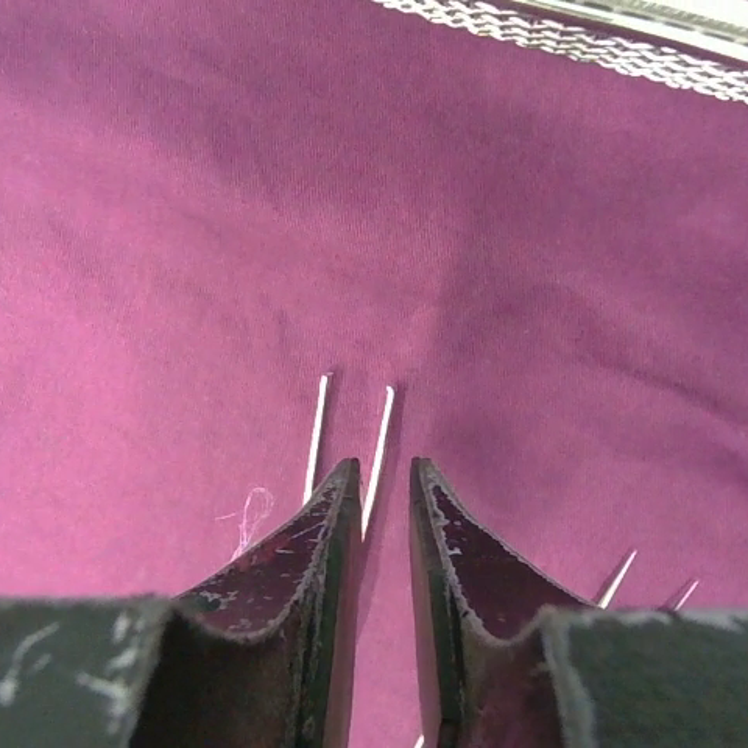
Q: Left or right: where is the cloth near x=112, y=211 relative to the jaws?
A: left
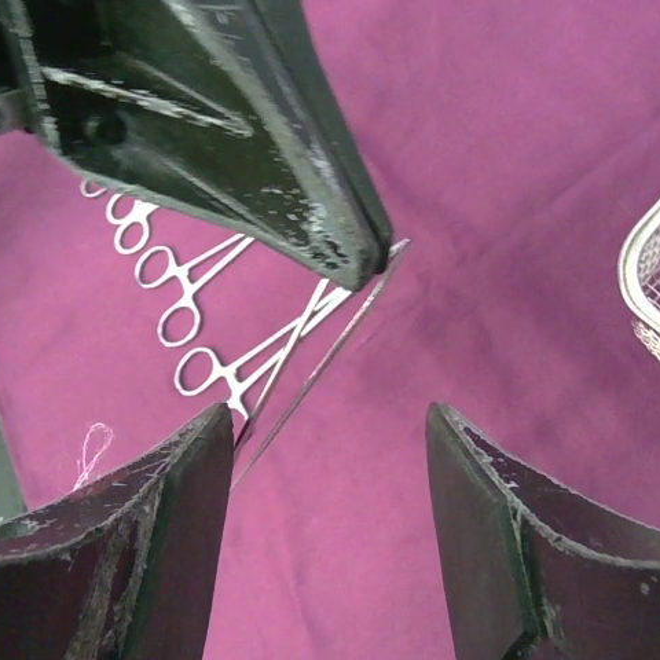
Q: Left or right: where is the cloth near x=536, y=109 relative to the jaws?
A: right
